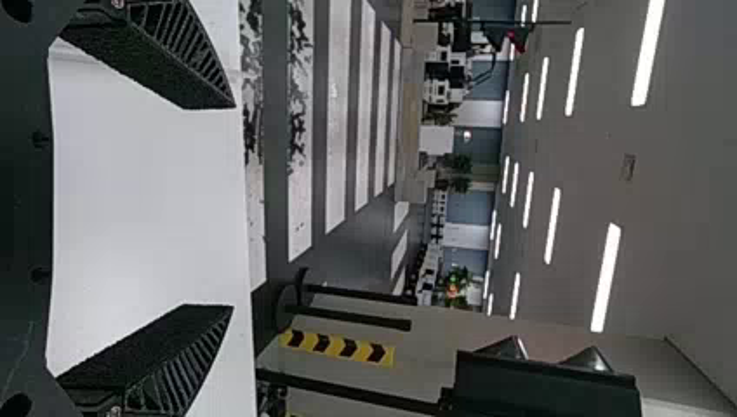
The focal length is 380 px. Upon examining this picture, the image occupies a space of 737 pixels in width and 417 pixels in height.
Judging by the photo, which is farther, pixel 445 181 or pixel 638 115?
pixel 445 181

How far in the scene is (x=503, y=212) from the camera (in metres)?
10.442

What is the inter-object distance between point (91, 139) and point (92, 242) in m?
0.106

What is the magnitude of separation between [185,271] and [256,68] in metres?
1.743

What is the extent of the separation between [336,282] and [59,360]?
11.411 feet

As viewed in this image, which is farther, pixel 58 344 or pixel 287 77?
pixel 287 77

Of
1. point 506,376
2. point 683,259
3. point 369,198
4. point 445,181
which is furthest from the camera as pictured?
point 445,181

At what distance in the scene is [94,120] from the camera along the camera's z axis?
379mm

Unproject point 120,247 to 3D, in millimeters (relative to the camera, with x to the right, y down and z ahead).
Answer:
(-280, 46, 422)

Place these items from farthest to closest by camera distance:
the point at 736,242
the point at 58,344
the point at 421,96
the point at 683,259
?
1. the point at 421,96
2. the point at 683,259
3. the point at 736,242
4. the point at 58,344

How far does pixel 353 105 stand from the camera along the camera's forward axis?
149.96 inches

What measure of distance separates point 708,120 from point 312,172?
276.9cm

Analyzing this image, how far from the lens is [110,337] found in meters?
0.417

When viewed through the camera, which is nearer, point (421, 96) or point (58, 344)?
point (58, 344)

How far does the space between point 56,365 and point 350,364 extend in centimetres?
234.4

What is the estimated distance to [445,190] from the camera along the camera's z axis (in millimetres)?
11192

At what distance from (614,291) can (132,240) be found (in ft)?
13.897

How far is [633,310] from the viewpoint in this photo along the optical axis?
10.664 feet

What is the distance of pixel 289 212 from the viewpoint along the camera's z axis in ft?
8.513

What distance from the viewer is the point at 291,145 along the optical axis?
2521 millimetres

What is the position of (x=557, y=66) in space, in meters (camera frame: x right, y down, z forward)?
(3.404, -2.535, 6.769)

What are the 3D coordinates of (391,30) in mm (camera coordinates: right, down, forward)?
(324, -2468, 5244)

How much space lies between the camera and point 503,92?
1074.5cm
